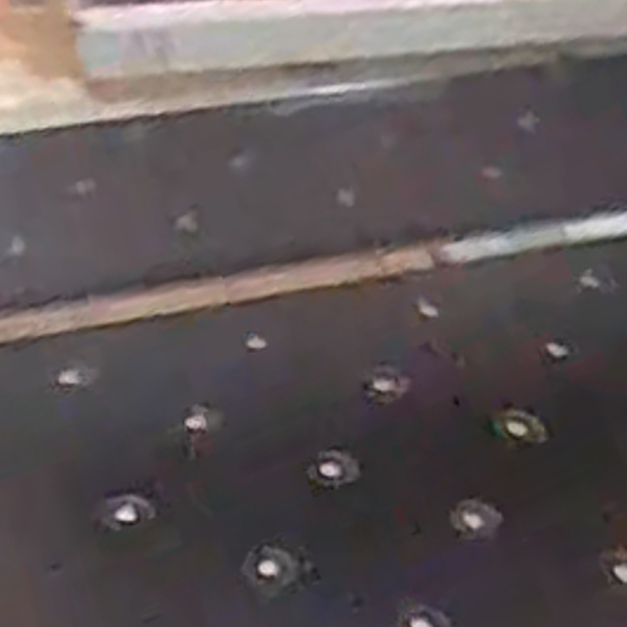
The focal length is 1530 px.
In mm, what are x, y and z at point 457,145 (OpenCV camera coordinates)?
(94, -109, 993)

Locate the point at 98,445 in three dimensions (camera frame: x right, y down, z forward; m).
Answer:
(-0.100, 0.062, 0.714)

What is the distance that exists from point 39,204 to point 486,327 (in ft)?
0.92

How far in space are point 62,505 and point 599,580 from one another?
9.48 inches

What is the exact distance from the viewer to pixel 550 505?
71.2 centimetres

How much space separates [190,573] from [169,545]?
0.069ft

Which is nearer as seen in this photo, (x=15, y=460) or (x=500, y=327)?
(x=15, y=460)

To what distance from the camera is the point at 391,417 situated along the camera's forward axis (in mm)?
756

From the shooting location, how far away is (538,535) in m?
0.70

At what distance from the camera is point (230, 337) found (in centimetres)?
80.3

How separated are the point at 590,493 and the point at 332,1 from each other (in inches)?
10.10

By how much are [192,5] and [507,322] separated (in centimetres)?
26.4

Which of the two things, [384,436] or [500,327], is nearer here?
[384,436]

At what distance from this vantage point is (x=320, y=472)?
2.374 ft

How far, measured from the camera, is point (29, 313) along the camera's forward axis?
0.81 meters

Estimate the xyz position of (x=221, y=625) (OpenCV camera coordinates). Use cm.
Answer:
(-3.8, 13.0, 64.1)

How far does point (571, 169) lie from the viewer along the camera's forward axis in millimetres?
1028

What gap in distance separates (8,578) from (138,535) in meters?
0.06

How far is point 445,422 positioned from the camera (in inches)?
29.61

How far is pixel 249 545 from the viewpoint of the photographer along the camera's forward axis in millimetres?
677
